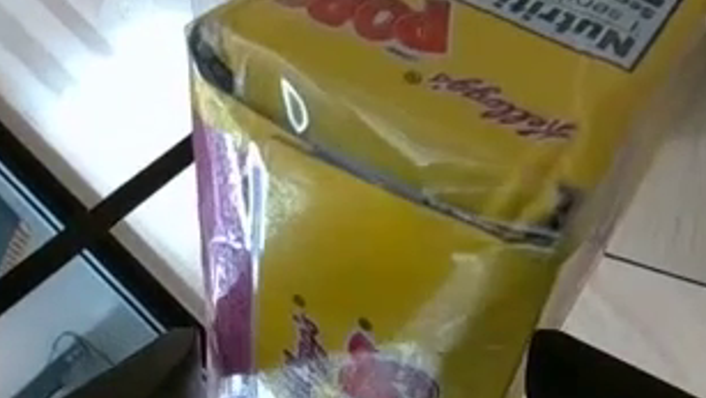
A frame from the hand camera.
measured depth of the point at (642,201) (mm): 195
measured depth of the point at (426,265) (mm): 71
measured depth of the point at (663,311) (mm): 271
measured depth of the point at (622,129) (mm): 73
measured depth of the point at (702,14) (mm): 91
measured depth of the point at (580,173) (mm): 67
